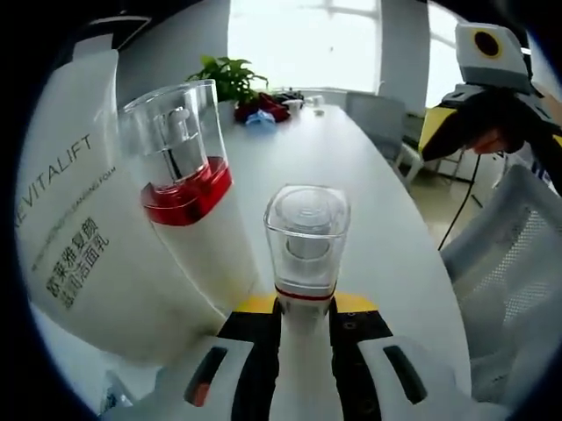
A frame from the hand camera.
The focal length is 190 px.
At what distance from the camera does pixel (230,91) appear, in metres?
The depth is 0.570m.

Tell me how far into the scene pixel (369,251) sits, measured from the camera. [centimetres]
Pixel (369,251) sits about 19.9cm away.

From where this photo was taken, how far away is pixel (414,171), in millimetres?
Depth: 990mm.

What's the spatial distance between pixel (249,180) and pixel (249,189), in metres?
About 0.035m, straight-line.

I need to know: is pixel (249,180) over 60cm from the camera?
no

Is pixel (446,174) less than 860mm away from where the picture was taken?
no

